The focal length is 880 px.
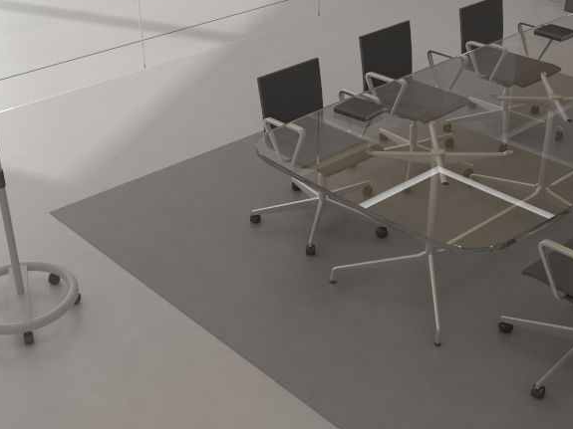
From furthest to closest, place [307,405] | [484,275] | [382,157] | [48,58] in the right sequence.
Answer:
[48,58], [484,275], [382,157], [307,405]

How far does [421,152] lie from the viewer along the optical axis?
386 cm

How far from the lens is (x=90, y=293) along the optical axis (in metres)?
4.22

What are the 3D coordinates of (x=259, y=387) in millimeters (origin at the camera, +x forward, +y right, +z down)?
(3635, -111, 709)

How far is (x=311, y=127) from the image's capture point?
13.5 ft

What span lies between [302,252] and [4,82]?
9.16 ft

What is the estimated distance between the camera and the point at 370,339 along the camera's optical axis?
3.89 meters

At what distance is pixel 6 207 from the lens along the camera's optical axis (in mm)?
3811

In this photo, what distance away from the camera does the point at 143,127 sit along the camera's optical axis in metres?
5.87

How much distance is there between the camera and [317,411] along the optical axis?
11.5 ft

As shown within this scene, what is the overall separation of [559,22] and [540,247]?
2.48 meters

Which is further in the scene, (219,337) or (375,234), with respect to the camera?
(375,234)

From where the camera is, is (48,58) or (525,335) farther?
(48,58)

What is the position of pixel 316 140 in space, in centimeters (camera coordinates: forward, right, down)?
(398, 13, -33)

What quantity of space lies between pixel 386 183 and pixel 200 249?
1.29 meters

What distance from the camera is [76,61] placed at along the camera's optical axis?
21.0 feet

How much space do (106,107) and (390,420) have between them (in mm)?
3542

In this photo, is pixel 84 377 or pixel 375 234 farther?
pixel 375 234

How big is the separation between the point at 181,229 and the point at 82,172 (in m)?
0.96

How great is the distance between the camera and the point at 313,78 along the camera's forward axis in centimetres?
469

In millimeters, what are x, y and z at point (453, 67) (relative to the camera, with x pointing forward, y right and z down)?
(4753, 899, -794)

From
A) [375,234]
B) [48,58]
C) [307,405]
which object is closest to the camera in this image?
[307,405]

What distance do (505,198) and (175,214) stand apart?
200 cm
